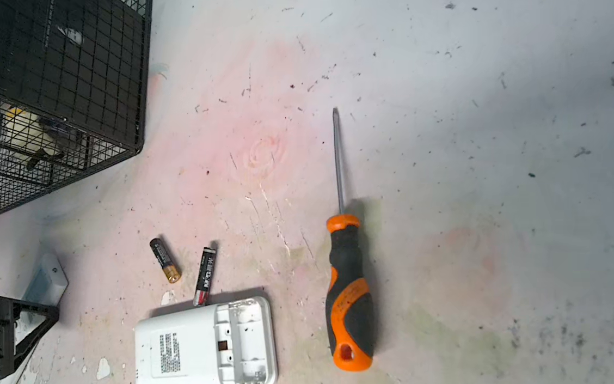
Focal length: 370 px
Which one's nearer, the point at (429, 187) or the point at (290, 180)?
The point at (429, 187)
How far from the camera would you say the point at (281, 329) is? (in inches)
~9.5 in
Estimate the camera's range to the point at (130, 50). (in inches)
~14.5 in
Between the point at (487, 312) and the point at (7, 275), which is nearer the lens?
The point at (487, 312)
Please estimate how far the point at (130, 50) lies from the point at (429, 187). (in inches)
~12.7 in
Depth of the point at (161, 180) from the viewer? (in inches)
~13.1 in
